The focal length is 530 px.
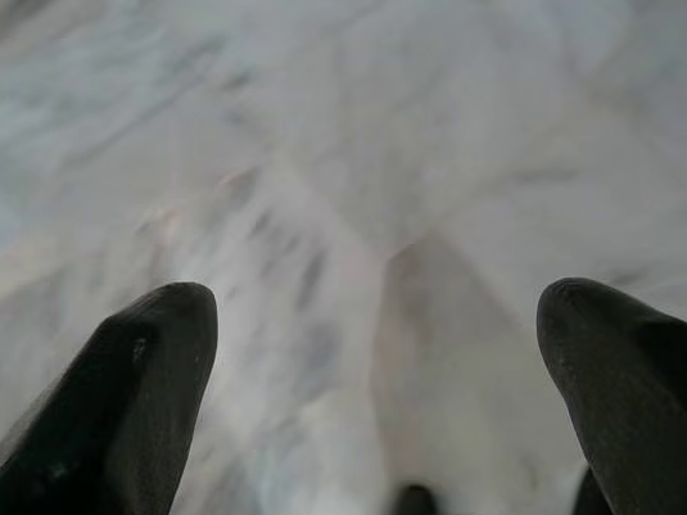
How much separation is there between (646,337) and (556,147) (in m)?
0.830

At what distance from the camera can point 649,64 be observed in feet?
2.754

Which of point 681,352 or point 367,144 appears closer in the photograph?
point 681,352

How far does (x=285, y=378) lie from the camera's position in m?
0.678

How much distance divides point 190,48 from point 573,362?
88.3 cm

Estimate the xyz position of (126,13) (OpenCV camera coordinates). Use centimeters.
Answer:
(-35.7, -40.1, 86.0)

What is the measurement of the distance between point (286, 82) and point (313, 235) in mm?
259

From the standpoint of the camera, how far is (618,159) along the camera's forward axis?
0.824 metres

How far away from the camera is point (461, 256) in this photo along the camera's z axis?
2.571 feet

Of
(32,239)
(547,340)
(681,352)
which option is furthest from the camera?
(32,239)

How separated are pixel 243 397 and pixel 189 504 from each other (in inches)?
5.59

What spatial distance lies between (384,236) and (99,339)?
2.323 ft

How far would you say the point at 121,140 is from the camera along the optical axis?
825mm

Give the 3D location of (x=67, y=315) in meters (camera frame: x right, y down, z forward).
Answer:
(-0.405, 0.085, 0.765)

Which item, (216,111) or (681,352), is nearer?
(681,352)

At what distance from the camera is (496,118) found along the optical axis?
0.828 metres

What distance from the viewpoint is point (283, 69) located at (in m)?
0.835

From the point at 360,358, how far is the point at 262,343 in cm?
13.1

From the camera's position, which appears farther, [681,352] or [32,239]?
[32,239]

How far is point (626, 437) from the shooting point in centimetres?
7.3

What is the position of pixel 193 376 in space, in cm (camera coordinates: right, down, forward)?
(-2.5, 2.0, 8.7)

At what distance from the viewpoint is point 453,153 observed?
32.22 inches

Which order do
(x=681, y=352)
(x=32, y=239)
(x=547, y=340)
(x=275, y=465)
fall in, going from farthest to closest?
1. (x=32, y=239)
2. (x=275, y=465)
3. (x=547, y=340)
4. (x=681, y=352)
